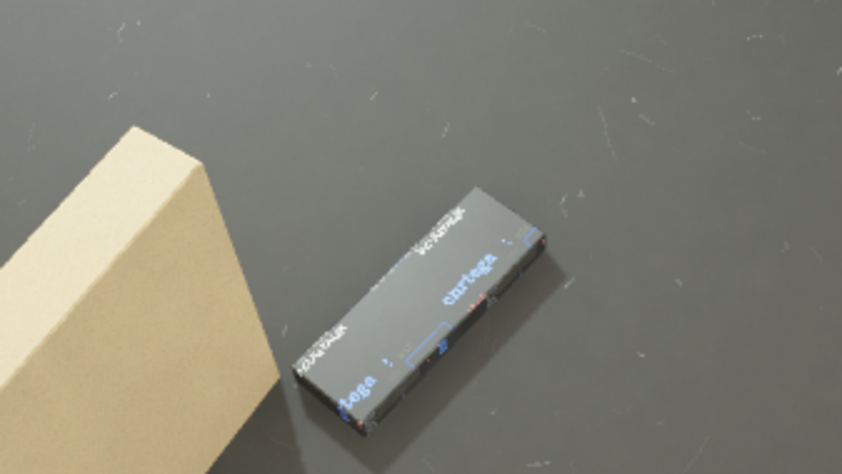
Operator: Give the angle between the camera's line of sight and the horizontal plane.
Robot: 58 degrees
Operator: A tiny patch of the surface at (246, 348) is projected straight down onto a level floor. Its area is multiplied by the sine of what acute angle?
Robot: 0 degrees
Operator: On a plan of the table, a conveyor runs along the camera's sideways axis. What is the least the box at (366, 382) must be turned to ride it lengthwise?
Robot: 48 degrees
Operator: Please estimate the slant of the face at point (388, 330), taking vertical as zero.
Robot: 90 degrees
